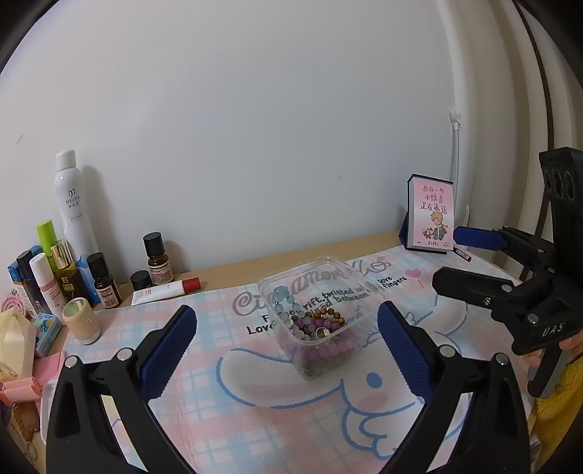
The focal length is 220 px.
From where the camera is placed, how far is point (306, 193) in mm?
416

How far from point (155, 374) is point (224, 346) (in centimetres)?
16.9

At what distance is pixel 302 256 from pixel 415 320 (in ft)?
0.75

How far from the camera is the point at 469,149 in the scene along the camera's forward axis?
1.688 feet

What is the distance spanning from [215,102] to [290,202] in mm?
224

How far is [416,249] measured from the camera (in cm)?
42.0

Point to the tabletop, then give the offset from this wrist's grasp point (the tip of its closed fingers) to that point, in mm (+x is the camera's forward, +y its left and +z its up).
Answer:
(226, 272), offset (231, 102, -11)

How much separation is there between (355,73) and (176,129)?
369mm

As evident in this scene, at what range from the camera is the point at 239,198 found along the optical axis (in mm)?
369

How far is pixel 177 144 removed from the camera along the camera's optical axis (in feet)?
0.96

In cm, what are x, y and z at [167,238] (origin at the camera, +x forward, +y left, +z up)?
(33.9, 20.4, 1.1)

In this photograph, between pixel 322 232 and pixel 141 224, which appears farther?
pixel 322 232

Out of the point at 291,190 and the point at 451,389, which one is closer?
the point at 451,389

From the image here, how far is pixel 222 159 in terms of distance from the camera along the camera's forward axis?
13.10 inches

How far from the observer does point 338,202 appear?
45.3cm

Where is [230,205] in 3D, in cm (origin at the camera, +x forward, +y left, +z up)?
(36.8, 9.7, 6.6)

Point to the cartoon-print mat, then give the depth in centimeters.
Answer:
(254, 401), 16.0 centimeters

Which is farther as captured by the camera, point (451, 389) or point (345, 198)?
point (345, 198)

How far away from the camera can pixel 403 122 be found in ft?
1.47
